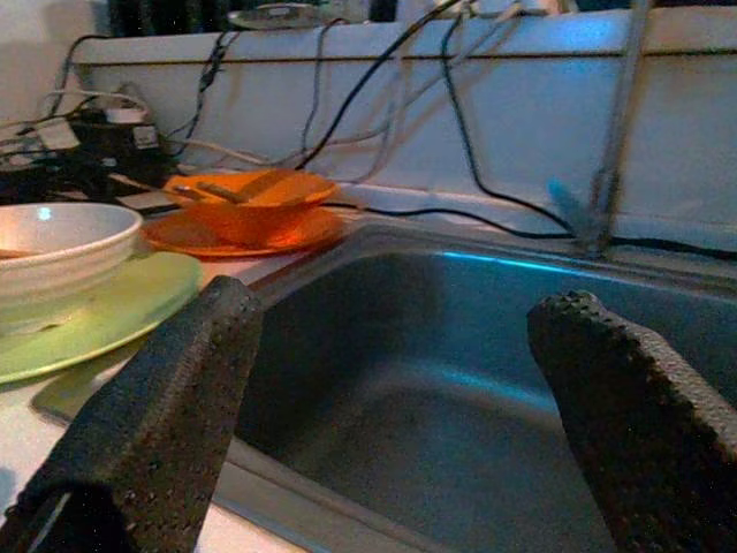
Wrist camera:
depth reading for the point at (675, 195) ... 46.3 cm
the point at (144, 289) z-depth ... 36.0 cm
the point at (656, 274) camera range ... 42.6 cm
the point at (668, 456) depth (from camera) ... 6.3 cm
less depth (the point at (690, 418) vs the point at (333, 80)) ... the point at (690, 418)
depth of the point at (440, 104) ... 53.3 cm
